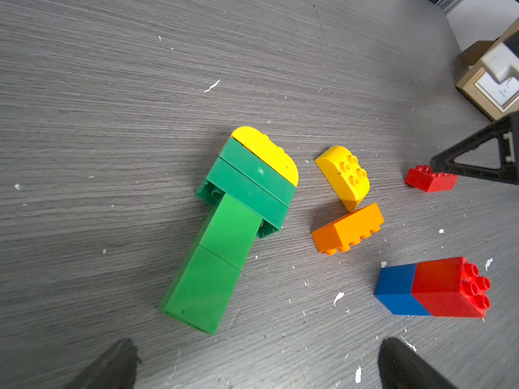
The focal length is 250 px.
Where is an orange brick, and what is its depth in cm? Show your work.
Position in the image: (354, 227)
Edges: (316, 247), (381, 214)
Size in the image = √((381 - 316)² + (247 - 214)²) = 73 px
Actual size ≈ 6.8 cm
Depth = focal length × actual size / size in the image = 250 × 6.8 / 73 = 23.3 cm
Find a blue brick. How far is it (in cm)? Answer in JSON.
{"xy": [394, 288], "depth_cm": 23.7}
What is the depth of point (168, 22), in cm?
23.0
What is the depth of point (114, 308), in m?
0.150
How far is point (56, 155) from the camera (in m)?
0.159
